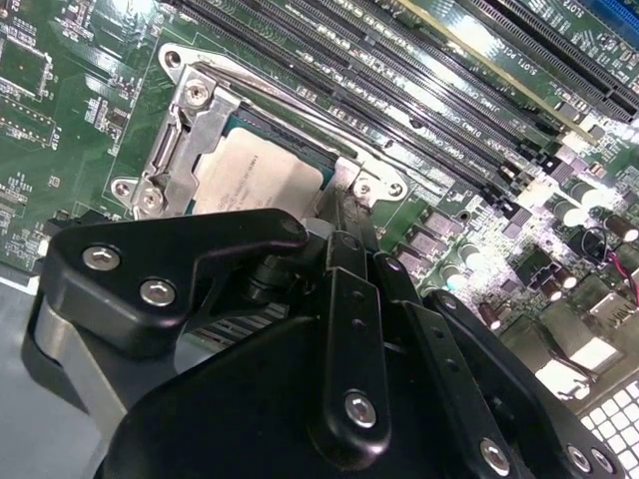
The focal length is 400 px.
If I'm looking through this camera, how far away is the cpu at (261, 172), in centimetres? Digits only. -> 14.9
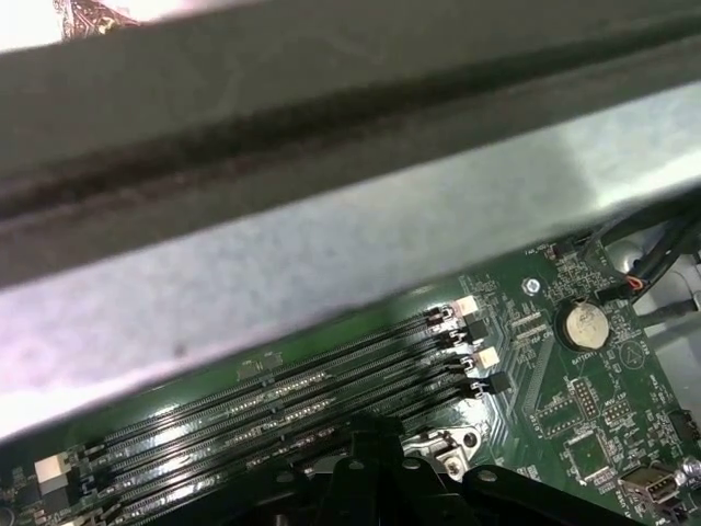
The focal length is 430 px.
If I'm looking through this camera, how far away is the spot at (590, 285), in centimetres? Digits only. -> 19.6
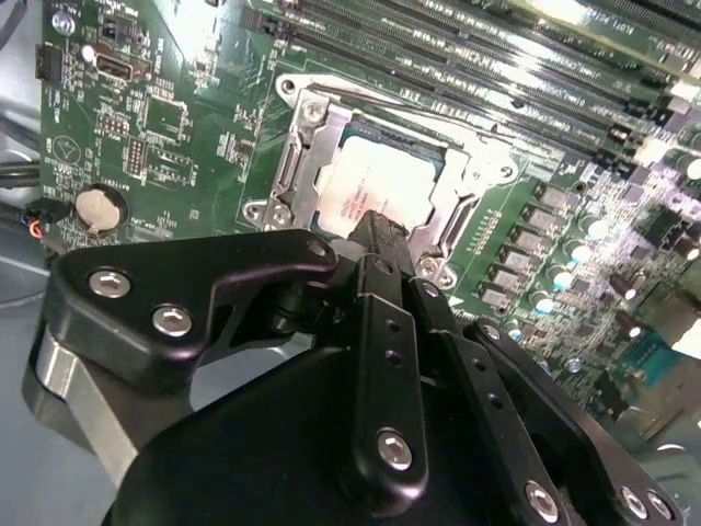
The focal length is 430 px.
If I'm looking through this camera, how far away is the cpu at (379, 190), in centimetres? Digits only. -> 18.0
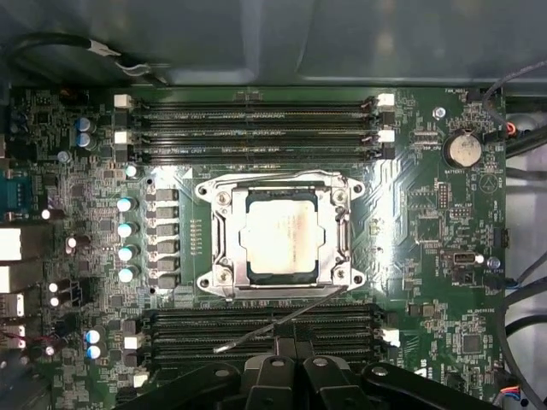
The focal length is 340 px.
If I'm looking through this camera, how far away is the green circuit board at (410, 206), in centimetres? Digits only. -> 21.4
